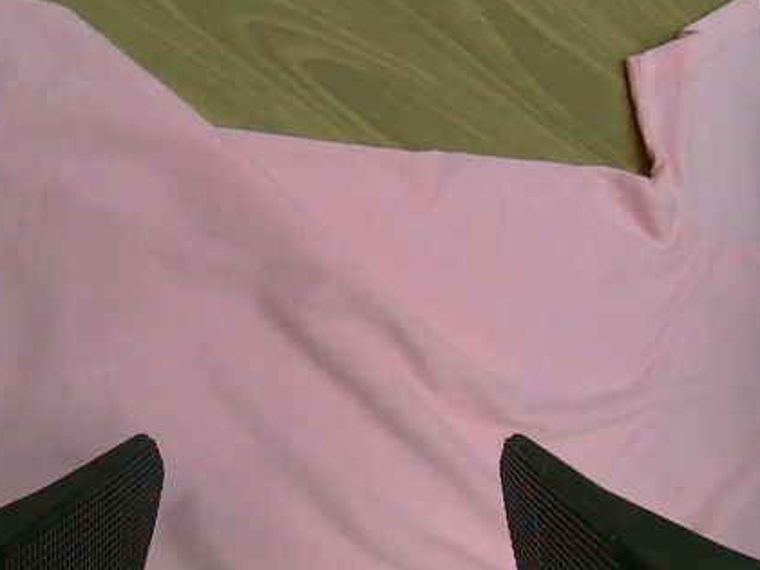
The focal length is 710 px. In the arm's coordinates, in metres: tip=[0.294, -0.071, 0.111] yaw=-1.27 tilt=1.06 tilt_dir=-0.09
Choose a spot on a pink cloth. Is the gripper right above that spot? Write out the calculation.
Pink cloth: at (64, 266)
Where the gripper would land: (165, 428)
Error right in the picture ~ -0.033 m
Error up in the picture ~ 0.050 m
Picture right, in the arm's axes = (cos(yaw), sin(yaw)) = (cos(-1.27), sin(-1.27)) = (0.296, -0.955)
Picture up, in the arm's axes = (-sin(yaw), cos(yaw)) = (0.955, 0.296)
Move = error right * picture right + error up * picture up = -0.033 * (0.296, -0.955) + 0.050 * (0.955, 0.296) = (0.038, 0.046) m
Target = tip + move = (0.294, -0.071) + (0.038, 0.046) = (0.332, -0.025) m
Distance to move = sqrt(0.038**2 + 0.046**2) = 0.060 m
Lined up (within 0.02 m)? 0.060 >= 0.02, so no
